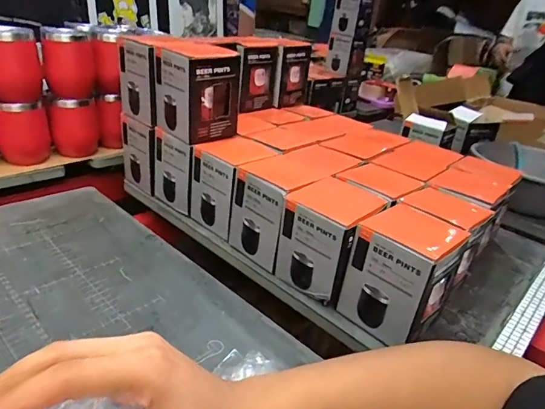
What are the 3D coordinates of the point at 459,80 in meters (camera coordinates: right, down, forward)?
(0.624, -0.413, 1.392)

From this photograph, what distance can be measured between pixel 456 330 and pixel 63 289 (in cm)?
46.1

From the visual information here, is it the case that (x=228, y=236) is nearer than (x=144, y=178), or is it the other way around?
(x=228, y=236)

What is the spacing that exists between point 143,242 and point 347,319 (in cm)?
29.3

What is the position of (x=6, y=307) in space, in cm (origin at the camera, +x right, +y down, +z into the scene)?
(-28.2, 10.8, 44.2)

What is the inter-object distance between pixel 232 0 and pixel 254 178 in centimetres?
241.1

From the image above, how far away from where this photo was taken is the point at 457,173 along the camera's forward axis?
634mm

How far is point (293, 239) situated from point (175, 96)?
0.879 ft

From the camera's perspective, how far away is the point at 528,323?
525 mm

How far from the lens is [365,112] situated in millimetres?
1515

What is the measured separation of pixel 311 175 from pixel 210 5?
7.228 ft

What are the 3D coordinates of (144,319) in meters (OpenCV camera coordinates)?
(-0.138, 0.124, 0.451)

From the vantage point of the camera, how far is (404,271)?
41.6cm

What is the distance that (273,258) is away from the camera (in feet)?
1.76

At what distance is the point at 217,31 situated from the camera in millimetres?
2515

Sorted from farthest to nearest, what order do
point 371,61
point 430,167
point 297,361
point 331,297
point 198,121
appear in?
point 371,61 → point 430,167 → point 198,121 → point 331,297 → point 297,361

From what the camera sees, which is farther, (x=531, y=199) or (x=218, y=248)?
(x=531, y=199)

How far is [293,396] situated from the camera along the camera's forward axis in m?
0.28

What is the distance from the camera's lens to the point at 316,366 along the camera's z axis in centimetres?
31.9

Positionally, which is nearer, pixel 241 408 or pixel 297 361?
pixel 241 408

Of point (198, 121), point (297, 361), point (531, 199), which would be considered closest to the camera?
point (297, 361)

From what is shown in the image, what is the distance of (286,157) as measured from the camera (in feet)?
1.95

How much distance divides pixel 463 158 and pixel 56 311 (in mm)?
607
